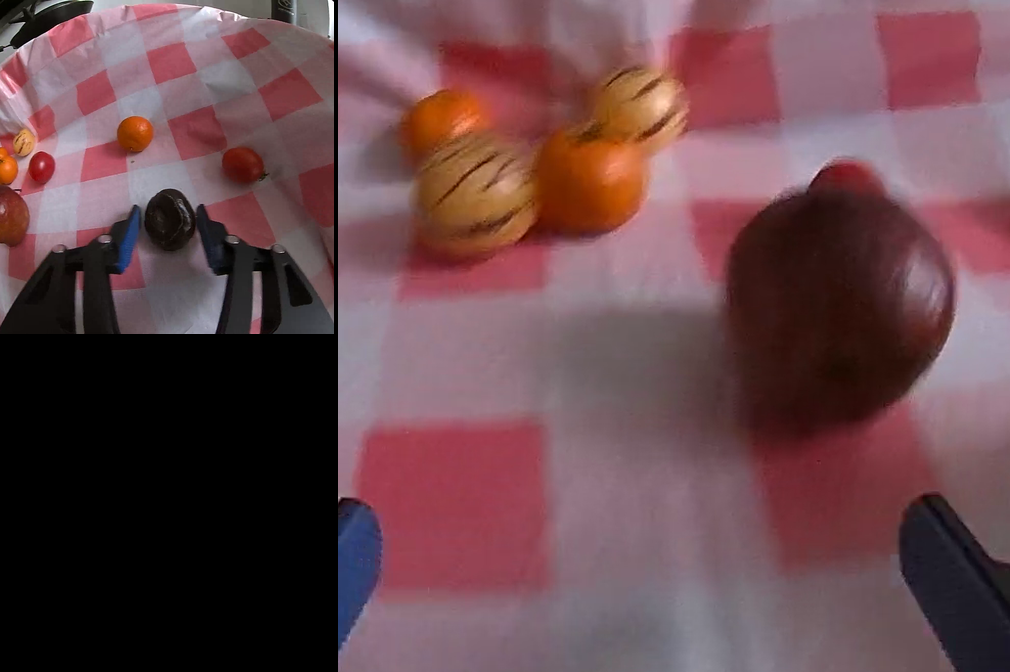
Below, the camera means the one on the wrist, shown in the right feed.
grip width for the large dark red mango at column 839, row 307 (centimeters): 6.4
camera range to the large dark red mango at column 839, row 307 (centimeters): 14.4
